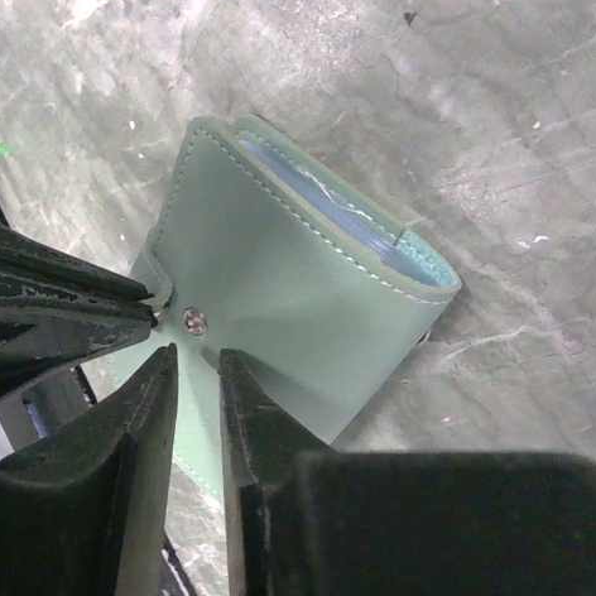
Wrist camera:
- fingertip-to-green wallet at (288, 273) distance: 1.4 in.
